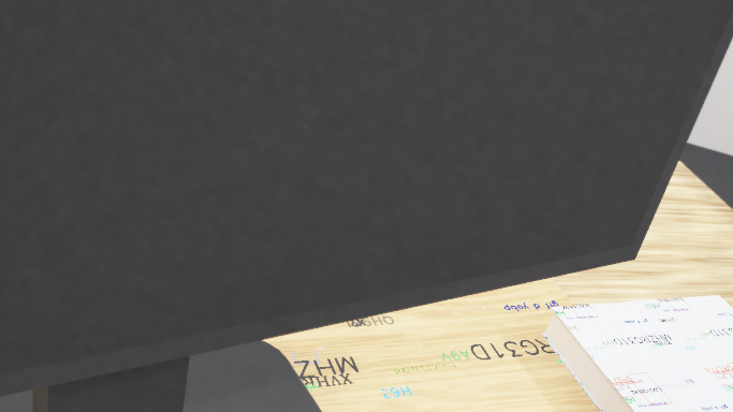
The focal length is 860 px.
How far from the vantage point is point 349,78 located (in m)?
0.29

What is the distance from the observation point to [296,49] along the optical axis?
0.896 ft

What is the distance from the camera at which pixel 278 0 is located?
26.0 centimetres

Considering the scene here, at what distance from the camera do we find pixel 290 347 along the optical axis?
47.6 centimetres

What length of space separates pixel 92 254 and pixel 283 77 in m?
0.09

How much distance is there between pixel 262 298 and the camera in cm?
32.7

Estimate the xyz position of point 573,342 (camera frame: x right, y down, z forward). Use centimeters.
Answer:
(12.0, 7.9, 50.6)

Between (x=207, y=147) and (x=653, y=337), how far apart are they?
341mm

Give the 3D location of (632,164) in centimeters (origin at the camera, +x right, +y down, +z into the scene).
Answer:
(12.3, -1.9, 40.4)

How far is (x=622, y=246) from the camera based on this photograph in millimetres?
439

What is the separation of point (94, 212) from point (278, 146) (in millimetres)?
65

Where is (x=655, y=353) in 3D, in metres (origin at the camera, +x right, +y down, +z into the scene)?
(0.166, 0.085, 0.504)

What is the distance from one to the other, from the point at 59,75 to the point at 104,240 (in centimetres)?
6.2

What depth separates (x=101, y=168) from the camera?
0.853 ft

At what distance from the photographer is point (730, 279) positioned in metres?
0.64

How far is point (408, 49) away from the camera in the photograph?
11.69 inches
